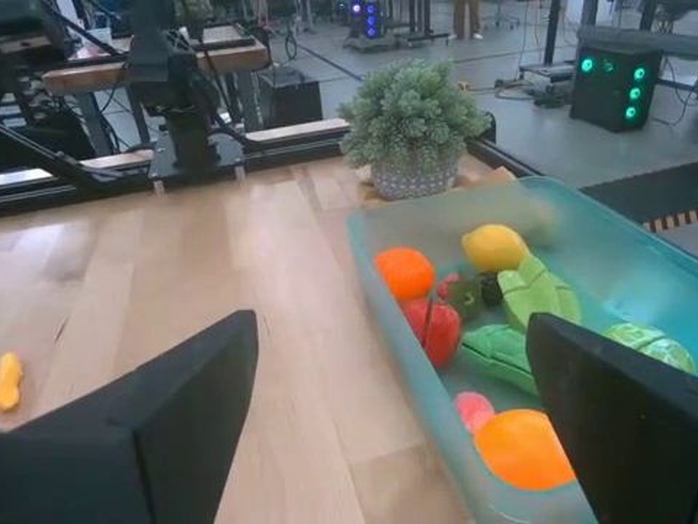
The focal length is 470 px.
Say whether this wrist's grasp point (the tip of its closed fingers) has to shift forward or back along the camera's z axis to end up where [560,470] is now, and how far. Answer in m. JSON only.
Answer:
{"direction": "forward", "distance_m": 0.093}

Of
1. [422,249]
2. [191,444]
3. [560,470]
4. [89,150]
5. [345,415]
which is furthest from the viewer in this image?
[89,150]

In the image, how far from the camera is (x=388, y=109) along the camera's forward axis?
0.453 m

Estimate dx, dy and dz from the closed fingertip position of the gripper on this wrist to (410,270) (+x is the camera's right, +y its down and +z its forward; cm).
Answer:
(3.6, -1.2, 25.4)

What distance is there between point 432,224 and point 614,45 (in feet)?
12.404

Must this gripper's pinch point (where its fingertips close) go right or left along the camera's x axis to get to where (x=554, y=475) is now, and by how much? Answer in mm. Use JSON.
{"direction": "right", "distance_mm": 78}

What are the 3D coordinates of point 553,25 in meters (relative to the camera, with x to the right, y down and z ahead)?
(1.947, -2.250, 4.414)

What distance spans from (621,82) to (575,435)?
3.897m

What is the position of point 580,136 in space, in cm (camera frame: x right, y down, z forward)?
(165.4, -89.7, 331.6)

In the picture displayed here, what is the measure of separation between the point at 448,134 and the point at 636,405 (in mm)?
402

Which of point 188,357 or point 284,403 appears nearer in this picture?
point 188,357

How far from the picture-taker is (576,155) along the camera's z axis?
9.955ft

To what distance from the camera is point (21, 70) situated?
338mm

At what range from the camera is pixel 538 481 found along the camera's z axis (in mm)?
204

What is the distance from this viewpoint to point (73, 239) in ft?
1.763

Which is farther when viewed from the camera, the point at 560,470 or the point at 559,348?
the point at 560,470

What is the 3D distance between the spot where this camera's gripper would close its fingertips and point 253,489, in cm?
19.5

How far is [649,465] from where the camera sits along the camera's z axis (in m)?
0.070

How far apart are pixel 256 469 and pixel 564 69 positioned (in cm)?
469.3

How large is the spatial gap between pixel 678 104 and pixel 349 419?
13.627ft

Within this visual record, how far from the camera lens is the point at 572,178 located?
273.9 centimetres

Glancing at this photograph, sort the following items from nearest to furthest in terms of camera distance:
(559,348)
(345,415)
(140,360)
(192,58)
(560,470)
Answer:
(559,348), (560,470), (345,415), (140,360), (192,58)

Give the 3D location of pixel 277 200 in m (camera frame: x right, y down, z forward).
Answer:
(-0.088, -0.076, 0.582)

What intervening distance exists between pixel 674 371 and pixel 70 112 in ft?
7.308

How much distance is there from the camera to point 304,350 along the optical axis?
350 mm

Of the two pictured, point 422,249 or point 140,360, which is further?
point 422,249

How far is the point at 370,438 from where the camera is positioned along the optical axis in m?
0.281
